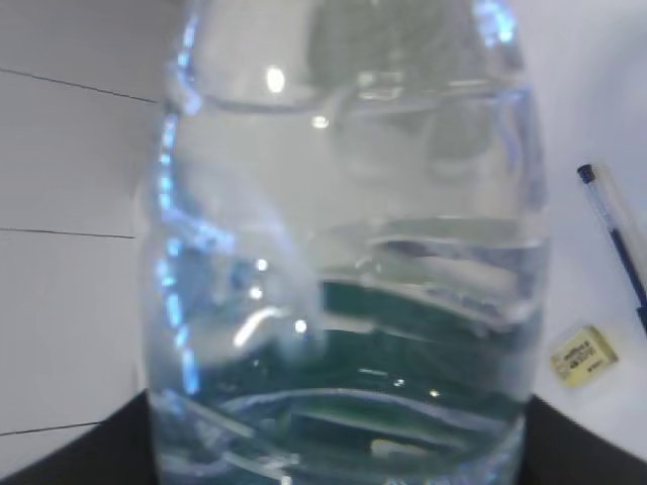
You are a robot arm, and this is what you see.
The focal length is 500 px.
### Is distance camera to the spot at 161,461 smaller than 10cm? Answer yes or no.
yes

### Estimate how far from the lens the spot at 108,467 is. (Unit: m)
0.065

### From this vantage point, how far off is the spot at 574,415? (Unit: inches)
11.2

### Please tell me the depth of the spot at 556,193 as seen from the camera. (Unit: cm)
30.6

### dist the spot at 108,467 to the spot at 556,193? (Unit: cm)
30.0

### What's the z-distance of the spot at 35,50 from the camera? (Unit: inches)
47.2

